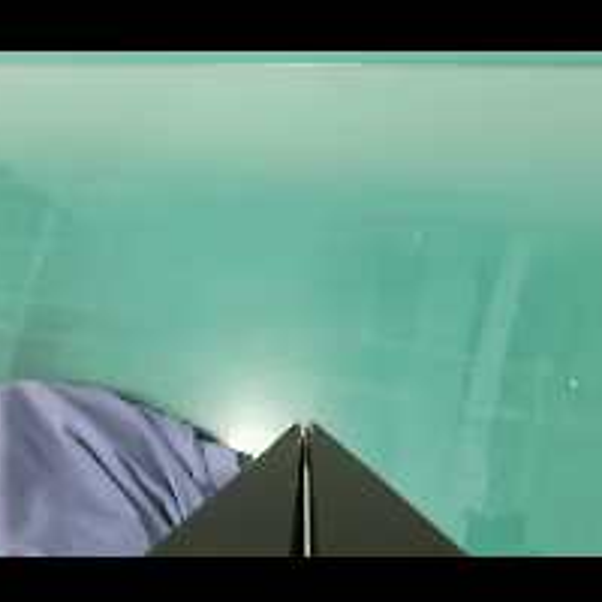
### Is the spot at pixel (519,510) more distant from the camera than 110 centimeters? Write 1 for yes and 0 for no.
0

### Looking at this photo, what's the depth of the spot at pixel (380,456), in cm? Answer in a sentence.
The camera is 50.3 centimeters from the spot at pixel (380,456).

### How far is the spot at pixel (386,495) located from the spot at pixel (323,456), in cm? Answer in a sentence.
My estimate is 2.3 centimeters.

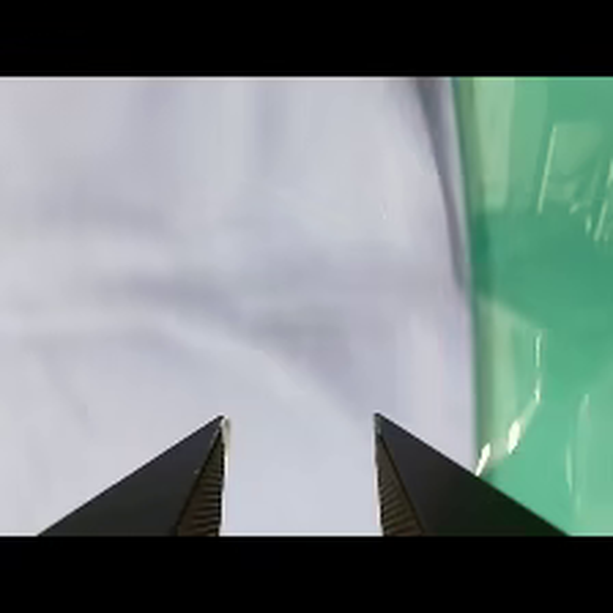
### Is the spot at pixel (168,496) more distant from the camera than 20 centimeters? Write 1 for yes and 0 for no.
0

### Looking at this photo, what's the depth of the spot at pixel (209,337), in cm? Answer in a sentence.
The camera is 25.9 centimeters from the spot at pixel (209,337).

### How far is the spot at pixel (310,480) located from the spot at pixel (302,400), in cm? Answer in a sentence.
My estimate is 3.8 centimeters.

